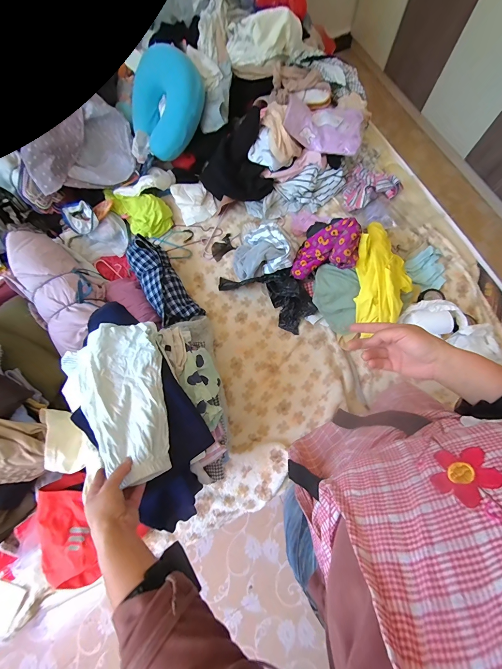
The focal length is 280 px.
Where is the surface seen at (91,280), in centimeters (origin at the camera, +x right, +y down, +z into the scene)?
(-44.6, -15.1, 78.4)

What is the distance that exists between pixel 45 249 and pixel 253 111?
720mm

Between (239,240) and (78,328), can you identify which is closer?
(78,328)

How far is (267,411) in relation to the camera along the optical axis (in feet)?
2.547

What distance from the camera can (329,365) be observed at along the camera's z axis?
78.6 cm

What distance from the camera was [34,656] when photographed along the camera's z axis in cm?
96.9

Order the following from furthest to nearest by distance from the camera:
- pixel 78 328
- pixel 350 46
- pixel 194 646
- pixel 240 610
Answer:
pixel 350 46 → pixel 240 610 → pixel 78 328 → pixel 194 646

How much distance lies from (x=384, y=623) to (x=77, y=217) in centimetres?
105.1

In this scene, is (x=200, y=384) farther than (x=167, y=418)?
Yes

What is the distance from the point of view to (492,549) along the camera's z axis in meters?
0.174

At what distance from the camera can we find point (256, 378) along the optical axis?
80.0 cm

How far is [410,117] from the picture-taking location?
1616 mm

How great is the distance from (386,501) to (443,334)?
2.293ft

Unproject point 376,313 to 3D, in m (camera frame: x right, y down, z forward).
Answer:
(0.318, -0.052, 0.715)

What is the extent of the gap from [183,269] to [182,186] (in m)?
0.290

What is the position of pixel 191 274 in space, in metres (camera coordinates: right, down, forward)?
(-0.189, -0.189, 0.888)

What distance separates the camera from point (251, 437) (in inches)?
29.69

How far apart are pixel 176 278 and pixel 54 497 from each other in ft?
1.959

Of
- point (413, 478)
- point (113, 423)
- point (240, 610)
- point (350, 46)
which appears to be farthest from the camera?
point (350, 46)

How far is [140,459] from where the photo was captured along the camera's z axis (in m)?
0.477

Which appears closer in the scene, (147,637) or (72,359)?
(147,637)

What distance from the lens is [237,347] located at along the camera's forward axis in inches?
32.25

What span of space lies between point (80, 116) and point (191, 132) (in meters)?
0.354
